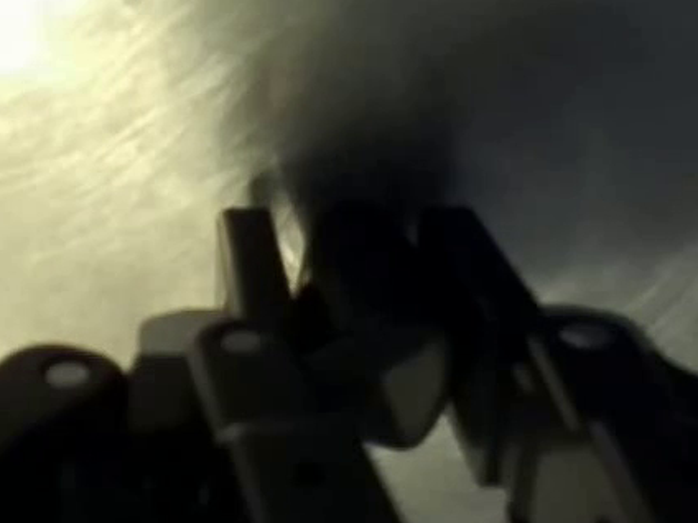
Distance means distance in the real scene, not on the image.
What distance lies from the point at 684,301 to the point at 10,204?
100mm

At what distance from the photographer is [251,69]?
0.158 metres

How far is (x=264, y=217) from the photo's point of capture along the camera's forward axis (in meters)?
0.160

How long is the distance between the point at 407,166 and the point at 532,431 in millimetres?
50

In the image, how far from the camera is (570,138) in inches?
6.74

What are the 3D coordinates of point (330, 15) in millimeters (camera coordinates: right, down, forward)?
(-3, -32, 155)

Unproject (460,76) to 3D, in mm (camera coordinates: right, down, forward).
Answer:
(14, -25, 163)

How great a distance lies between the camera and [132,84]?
0.514 ft

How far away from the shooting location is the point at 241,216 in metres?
0.161

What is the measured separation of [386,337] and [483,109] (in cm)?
3.9

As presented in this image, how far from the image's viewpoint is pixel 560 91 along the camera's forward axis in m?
0.166

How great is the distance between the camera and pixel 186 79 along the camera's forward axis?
15.7cm

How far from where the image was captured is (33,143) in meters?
0.161

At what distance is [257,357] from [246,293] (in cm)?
1.8

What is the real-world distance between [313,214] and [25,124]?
0.140 feet

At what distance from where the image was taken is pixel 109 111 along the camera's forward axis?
15.9cm

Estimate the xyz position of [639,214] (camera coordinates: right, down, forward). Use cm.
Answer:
(4.0, -0.7, 18.0)
